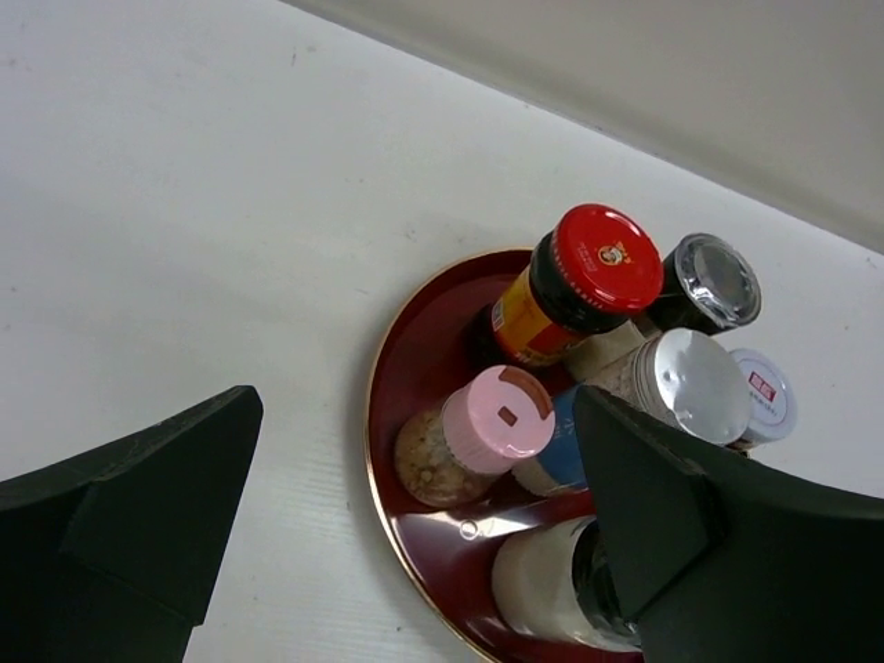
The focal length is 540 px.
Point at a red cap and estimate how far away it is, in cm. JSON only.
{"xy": [605, 256], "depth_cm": 28.3}
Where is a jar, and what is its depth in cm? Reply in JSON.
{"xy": [495, 421], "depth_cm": 25.2}
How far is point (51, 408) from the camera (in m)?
0.292
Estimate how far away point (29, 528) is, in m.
0.067
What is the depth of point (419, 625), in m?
0.308
